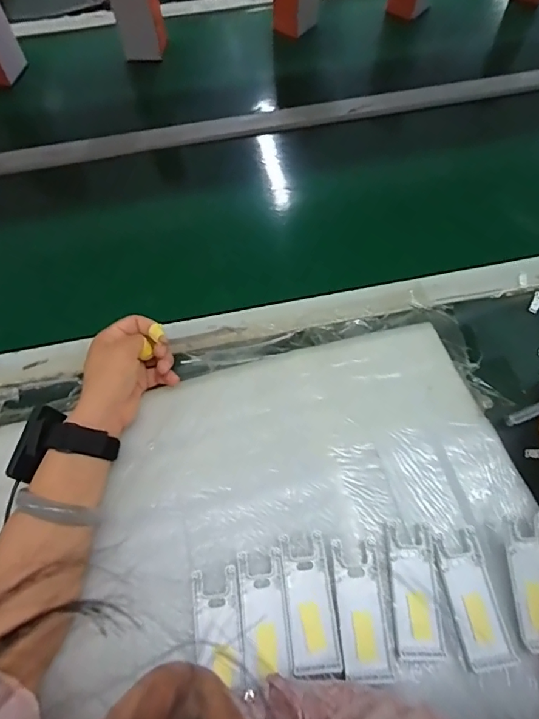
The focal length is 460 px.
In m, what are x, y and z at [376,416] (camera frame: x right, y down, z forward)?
(0.109, 0.058, 0.467)

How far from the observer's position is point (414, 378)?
48.0 cm

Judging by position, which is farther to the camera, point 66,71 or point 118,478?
point 66,71

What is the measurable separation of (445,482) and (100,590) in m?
0.33

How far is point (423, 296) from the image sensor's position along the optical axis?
0.53 metres

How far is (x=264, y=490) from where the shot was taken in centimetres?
43.9

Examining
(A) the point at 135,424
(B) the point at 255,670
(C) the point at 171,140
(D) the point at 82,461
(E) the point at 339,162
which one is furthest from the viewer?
(E) the point at 339,162

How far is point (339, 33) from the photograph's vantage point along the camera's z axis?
83.8 cm

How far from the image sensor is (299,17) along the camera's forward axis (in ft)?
2.48

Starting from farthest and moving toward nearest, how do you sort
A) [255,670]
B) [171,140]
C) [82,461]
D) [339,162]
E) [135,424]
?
1. [339,162]
2. [171,140]
3. [135,424]
4. [82,461]
5. [255,670]

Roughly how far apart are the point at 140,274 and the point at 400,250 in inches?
17.83

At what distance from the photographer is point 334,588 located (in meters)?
0.40

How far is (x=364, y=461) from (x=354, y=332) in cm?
14.4

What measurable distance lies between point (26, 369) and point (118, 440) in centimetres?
15.1

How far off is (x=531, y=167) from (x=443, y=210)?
0.13 m

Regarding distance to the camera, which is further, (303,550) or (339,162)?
(339,162)

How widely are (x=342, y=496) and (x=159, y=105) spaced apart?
0.70 meters

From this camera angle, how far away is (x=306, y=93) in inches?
32.34

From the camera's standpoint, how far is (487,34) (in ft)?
2.70

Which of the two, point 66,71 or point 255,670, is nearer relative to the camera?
point 255,670

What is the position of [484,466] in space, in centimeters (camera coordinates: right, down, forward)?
(20.8, 10.3, 44.5)

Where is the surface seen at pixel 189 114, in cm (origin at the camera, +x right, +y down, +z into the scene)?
(-13.6, -41.6, 78.2)

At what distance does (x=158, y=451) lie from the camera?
0.46 metres
